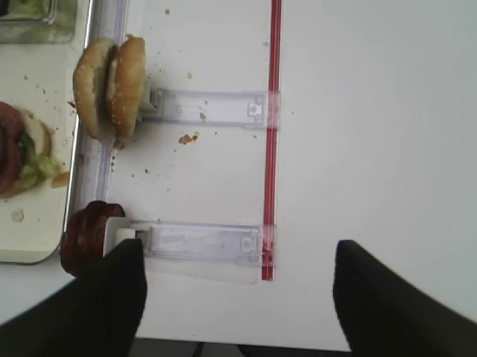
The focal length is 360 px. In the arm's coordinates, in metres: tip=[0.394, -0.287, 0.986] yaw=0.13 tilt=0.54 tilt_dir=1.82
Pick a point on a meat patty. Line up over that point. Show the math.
Meat patty: at (83, 239)
Where the gripper would land: (254, 240)
Error right in the image ≈ -0.134 m
Error up in the image ≈ 0.002 m
Image right, in the arm's axes = (cos(yaw), sin(yaw)) = (cos(0.13), sin(0.13)) = (0.992, 0.130)
Image up, in the arm's axes = (-sin(yaw), cos(yaw)) = (-0.130, 0.992)
Move = error right × image right + error up × image up = -0.134 × (0.992, 0.130) + 0.002 × (-0.130, 0.992) = (-0.133, -0.015) m
New position = tip + move = (0.394, -0.287) + (-0.133, -0.015) = (0.261, -0.302) m
Length of the move = √((-0.133)² + (-0.015)²) = 0.134 m
Lined up before moving (within 0.02 m)? 0.134 ≥ 0.02, so no
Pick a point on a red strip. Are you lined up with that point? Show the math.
Red strip: at (276, 27)
Where the gripper would land: (254, 240)
Error right in the image ≈ 0.022 m
Error up in the image ≈ 0.216 m
Image right, in the arm's axes = (cos(yaw), sin(yaw)) = (cos(0.13), sin(0.13)) = (0.992, 0.130)
Image up, in the arm's axes = (-sin(yaw), cos(yaw)) = (-0.130, 0.992)
Move = error right × image right + error up × image up = 0.022 × (0.992, 0.130) + 0.216 × (-0.130, 0.992) = (-0.006, 0.217) m
New position = tip + move = (0.394, -0.287) + (-0.006, 0.217) = (0.388, -0.070) m
Length of the move = √((-0.006)² + 0.217²) = 0.217 m
Lined up (within 0.02 m)? 0.217 ≥ 0.02, so no
